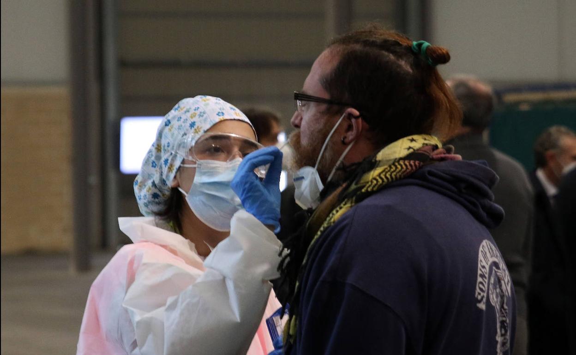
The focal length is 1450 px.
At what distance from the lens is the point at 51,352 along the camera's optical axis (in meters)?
11.0

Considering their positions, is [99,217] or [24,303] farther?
[99,217]

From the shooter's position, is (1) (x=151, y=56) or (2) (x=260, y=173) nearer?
(2) (x=260, y=173)

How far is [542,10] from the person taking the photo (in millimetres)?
20375

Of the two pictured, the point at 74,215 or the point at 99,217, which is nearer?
the point at 74,215

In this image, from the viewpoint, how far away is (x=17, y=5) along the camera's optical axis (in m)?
16.8

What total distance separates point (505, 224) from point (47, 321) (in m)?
7.34

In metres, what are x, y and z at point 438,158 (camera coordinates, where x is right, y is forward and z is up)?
(0.30, 2.87, 0.04)

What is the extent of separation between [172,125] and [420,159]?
1.81m

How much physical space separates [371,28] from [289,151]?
2.39 feet

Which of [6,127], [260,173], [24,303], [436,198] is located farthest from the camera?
[6,127]

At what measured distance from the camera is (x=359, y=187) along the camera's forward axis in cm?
271

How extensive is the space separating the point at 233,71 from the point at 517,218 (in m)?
17.3

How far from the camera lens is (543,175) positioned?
1058cm

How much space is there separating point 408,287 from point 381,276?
5 centimetres

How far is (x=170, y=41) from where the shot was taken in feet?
75.2

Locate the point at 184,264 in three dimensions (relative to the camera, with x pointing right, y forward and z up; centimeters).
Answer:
(-29, 408, -24)

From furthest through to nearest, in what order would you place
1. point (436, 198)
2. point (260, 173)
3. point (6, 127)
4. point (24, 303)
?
1. point (6, 127)
2. point (24, 303)
3. point (260, 173)
4. point (436, 198)

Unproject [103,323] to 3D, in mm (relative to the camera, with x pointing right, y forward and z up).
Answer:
(-496, 3898, -394)

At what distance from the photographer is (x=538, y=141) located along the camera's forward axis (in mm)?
10680

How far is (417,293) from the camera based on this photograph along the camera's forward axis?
98.1 inches

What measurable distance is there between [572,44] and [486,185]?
62.1ft

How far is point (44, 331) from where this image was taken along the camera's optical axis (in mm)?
12133
